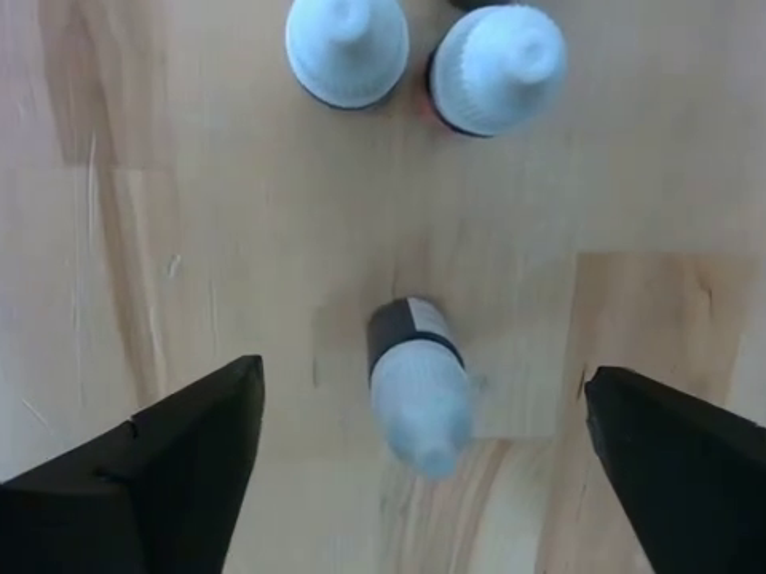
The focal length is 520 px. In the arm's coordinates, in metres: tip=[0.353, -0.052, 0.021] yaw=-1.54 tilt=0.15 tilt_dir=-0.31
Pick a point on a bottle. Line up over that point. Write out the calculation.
Bottle: at (420, 393)
Spot straight below the gripper: (432, 381)
Gap right in the image ≈ -0.005 m
Gap up in the image ≈ 0.009 m, after correcting for the viewing angle (in raw pixels, the point is below the landing spot)
Image right, in the arm's axes = (cos(yaw), sin(yaw)) = (cos(-1.54), sin(-1.54)) = (0.031, -1.000)
Image up, in the arm's axes = (-sin(yaw), cos(yaw)) = (1.000, 0.031)
Move = gap right × image right + gap up × image up = -0.005 × (0.031, -1.000) + 0.009 × (1.000, 0.031) = (0.009, 0.005) m
Target = tip + move = (0.353, -0.052) + (0.009, 0.005) = (0.362, -0.047) m
Distance to move = √(0.009² + 0.005²) = 0.010 m
Lined up to begin with (within 0.02 m)? 0.010 < 0.02, so yes
